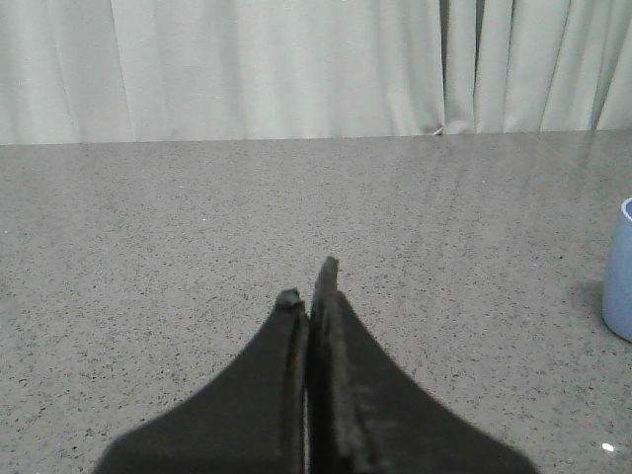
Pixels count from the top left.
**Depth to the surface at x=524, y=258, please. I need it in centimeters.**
51 centimeters

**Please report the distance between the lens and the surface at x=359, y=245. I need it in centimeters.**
53 centimeters

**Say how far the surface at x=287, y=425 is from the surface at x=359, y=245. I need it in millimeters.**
464 millimeters

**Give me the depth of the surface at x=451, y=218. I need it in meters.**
0.58 meters

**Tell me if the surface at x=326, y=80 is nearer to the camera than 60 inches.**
Yep

